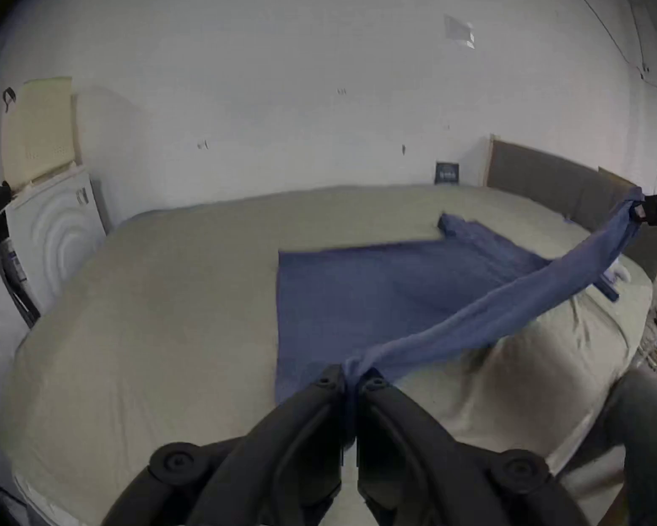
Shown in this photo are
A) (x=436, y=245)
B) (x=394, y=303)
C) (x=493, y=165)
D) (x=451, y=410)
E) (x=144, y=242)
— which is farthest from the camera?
(x=493, y=165)

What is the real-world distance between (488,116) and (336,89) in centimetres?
96.4

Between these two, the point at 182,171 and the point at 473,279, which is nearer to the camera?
the point at 473,279

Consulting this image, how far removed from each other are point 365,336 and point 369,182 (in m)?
1.018

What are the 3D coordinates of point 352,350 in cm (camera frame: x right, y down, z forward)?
(3.1, 11.4, 29.8)

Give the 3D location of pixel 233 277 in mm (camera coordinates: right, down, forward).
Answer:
(-190, 29, 457)

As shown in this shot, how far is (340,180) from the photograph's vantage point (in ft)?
3.750

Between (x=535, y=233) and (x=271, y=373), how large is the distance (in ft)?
2.960

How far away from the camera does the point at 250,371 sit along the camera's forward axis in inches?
11.08

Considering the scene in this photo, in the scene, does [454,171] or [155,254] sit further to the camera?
[454,171]

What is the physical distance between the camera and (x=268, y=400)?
0.814ft

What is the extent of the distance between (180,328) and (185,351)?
0.054 meters

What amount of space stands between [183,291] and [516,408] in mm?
583

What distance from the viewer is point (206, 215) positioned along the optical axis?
0.816 metres

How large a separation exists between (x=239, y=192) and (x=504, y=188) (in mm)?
1408

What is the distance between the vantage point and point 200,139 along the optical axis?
0.898 meters

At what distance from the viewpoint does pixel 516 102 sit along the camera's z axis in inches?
40.32

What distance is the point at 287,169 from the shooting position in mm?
1062

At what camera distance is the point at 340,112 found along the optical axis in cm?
97.2

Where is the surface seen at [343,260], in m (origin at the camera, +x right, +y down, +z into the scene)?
(0.031, -0.006, 0.487)

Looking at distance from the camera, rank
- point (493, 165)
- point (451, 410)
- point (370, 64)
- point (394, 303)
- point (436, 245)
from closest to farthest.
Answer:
point (451, 410)
point (394, 303)
point (436, 245)
point (370, 64)
point (493, 165)

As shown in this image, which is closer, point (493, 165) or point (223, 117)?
point (223, 117)

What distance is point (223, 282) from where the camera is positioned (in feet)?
1.459
